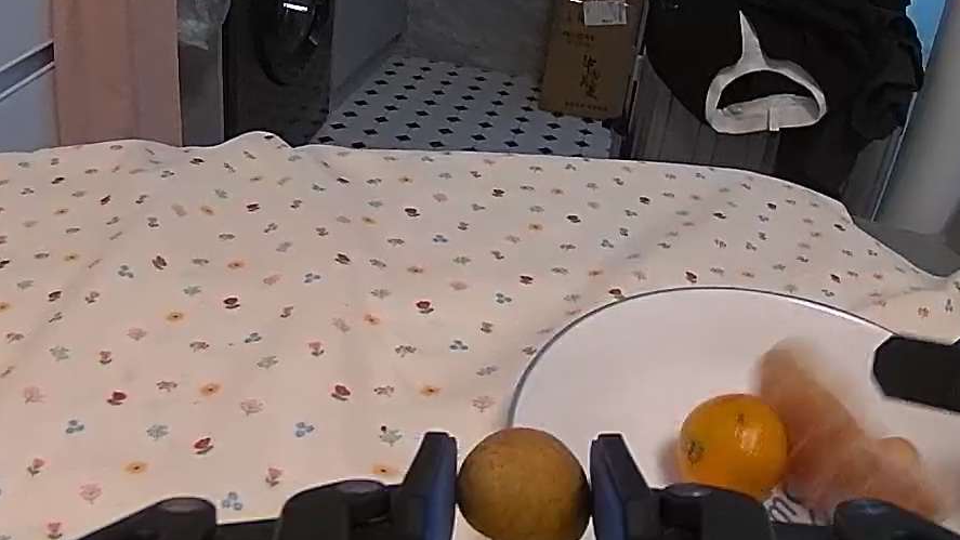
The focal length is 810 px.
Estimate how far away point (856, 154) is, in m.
1.139
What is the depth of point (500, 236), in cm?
41.4
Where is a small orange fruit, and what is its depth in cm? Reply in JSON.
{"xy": [731, 439], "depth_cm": 26.2}
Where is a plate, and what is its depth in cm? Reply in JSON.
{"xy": [641, 361], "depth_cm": 30.2}
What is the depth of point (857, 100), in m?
1.085
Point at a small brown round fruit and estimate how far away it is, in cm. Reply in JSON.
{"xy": [521, 484], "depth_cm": 13.6}
